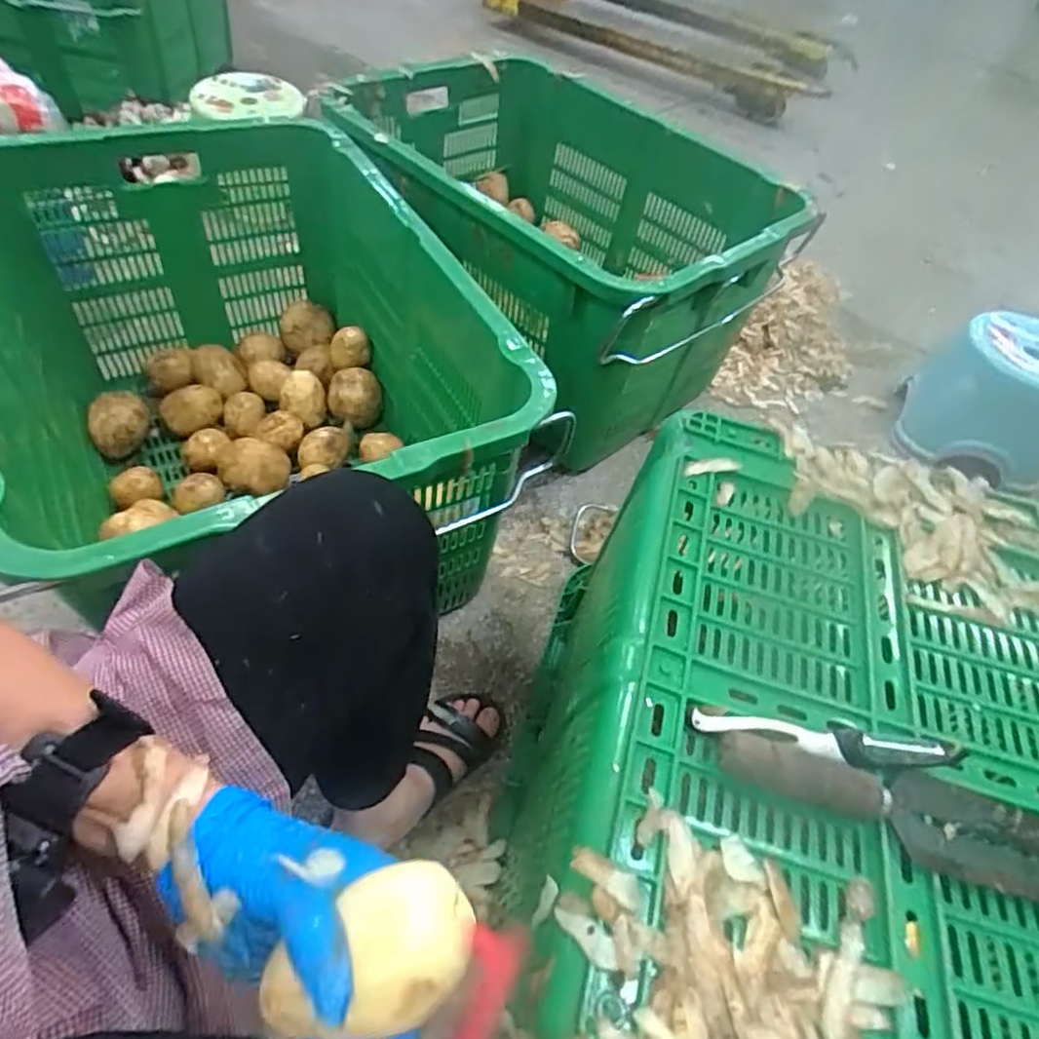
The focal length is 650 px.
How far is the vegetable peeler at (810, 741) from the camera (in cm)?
42.4
